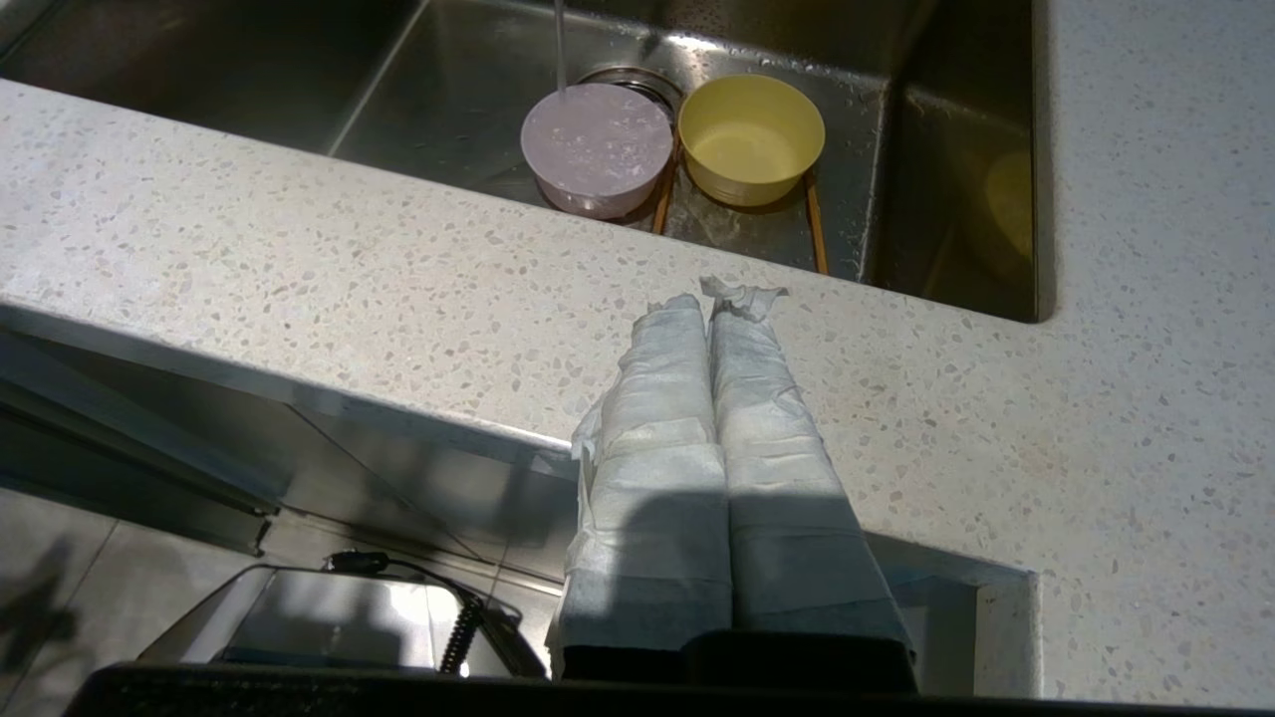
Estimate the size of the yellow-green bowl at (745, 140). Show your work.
Actual size ≈ 11.5 cm
Endpoints: (686, 155), (822, 121)
Apparent size = √((822 - 686)² + (155 - 121)²) = 140 px
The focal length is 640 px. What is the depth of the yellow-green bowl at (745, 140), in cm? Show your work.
Distance from the camera = focal length · actual size / apparent size = 640 · 11.5 / 140 = 52.6 cm
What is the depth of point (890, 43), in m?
0.571
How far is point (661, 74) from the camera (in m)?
0.601
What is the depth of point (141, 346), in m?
0.248
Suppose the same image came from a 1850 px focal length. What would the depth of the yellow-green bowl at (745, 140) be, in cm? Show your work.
Distance from the camera = focal length · actual size / apparent size = 1850 · 11.5 / 140 = 152.0 cm
